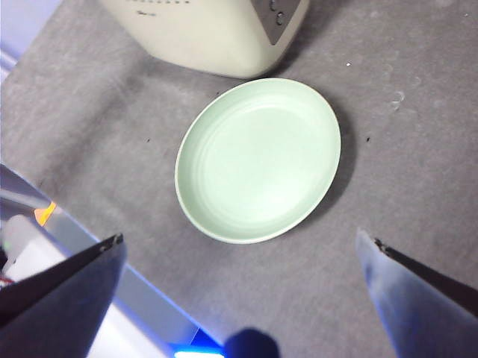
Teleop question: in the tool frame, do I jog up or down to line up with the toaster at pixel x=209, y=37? Up.
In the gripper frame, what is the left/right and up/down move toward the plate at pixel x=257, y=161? Right by 0.015 m, down by 0.051 m.
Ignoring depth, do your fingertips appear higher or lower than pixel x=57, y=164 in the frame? Lower.
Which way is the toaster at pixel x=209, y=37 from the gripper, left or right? Left.
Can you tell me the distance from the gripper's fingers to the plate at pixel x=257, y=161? 0.261 m.
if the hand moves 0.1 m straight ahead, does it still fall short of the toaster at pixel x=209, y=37 Yes.
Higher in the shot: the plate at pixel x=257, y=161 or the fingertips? The plate at pixel x=257, y=161.
